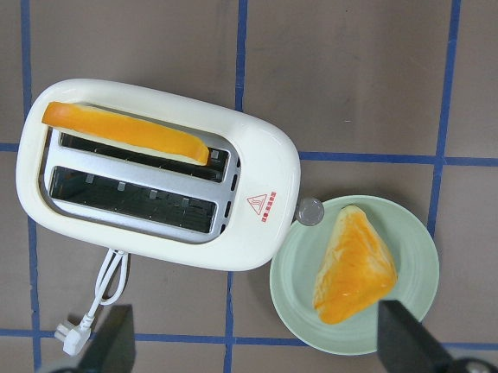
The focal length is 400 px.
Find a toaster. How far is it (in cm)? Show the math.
Pixel: (218, 215)
Endpoints: (20, 144), (296, 205)
Size in the image = √((296 - 20)² + (205 - 144)²) = 283 px
True size ≈ 21.8 cm
Distance from the camera = focal length · true size / size in the image = 400 · 21.8 / 283 = 30.8 cm
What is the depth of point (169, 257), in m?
0.32
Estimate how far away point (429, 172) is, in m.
0.48
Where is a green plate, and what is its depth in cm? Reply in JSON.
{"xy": [295, 265], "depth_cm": 49.0}
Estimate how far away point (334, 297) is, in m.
0.45
